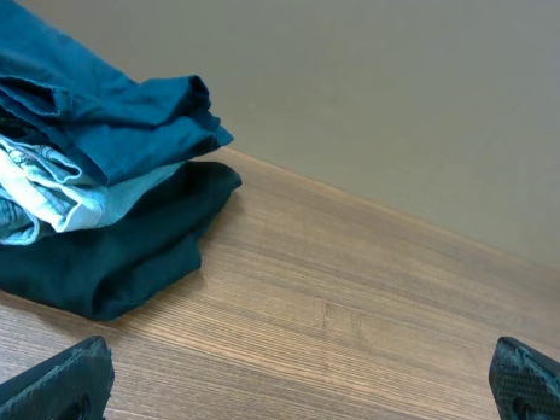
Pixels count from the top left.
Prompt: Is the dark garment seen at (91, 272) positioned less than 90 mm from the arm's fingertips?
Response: no

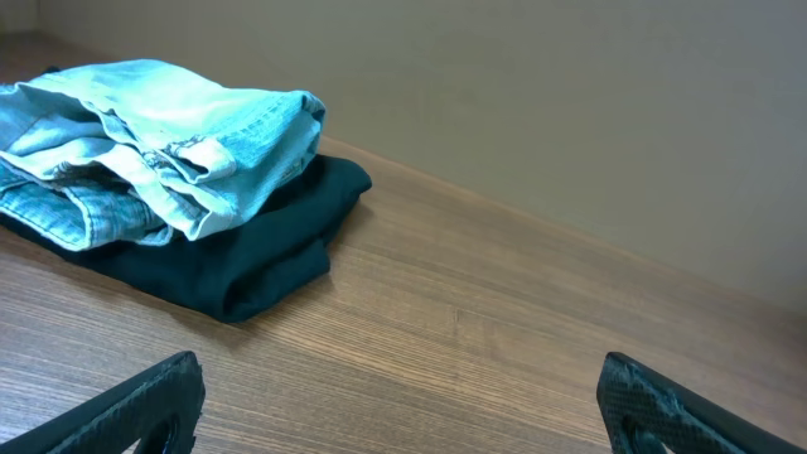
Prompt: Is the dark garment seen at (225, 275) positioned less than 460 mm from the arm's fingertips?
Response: yes

